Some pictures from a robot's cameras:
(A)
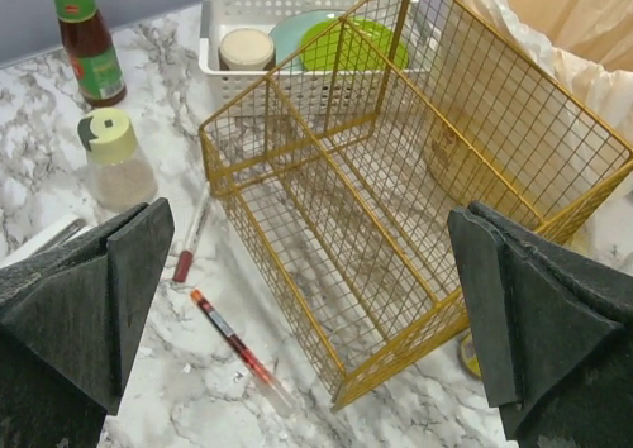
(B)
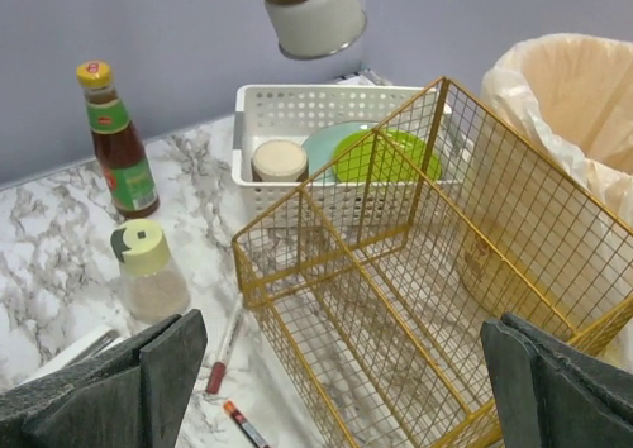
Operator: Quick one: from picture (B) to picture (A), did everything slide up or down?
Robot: Up.
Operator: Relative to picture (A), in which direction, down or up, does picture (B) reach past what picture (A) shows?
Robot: Up.
